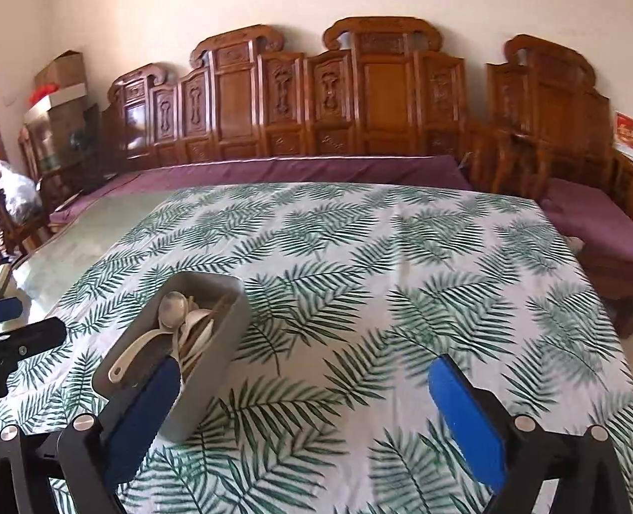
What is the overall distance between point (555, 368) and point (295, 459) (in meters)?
0.308

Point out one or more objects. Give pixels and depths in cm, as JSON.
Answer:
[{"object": "tray", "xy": [216, 361], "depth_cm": 29.5}]

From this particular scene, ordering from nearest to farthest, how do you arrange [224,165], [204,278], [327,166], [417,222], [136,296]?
[204,278] → [136,296] → [417,222] → [327,166] → [224,165]

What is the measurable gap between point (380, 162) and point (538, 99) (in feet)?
2.664

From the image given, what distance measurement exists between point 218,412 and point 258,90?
1.374 metres

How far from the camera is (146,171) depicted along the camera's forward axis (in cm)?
150.6

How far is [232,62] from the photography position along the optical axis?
1230 mm

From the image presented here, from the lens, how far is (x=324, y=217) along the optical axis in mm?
583

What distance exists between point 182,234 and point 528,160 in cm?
93.4

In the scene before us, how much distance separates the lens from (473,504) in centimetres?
17.0

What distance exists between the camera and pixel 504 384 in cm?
26.4

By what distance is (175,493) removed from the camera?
0.639ft

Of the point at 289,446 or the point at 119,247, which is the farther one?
the point at 119,247

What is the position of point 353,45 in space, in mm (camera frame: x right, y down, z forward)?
(167, -909, 1084)

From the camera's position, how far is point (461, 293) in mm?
386

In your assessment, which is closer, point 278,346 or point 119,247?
point 278,346

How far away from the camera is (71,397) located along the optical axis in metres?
0.269

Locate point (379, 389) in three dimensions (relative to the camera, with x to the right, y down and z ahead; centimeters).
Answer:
(6.4, 13.2, 28.4)
